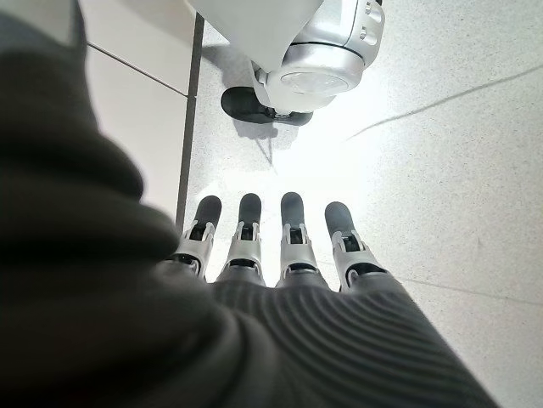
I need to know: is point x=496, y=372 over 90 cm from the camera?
No.
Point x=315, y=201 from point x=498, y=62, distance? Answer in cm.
36.6 cm.
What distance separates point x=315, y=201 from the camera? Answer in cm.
48.4 cm.
